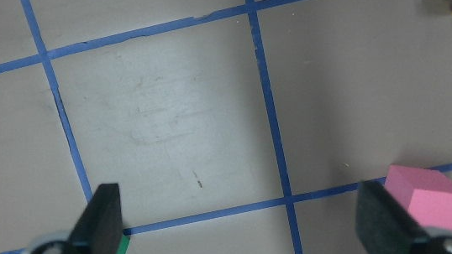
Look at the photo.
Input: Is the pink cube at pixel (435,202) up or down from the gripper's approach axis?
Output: down
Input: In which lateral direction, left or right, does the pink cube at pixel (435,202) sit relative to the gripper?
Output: right
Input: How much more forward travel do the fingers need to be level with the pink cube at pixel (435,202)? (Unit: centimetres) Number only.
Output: 23.6
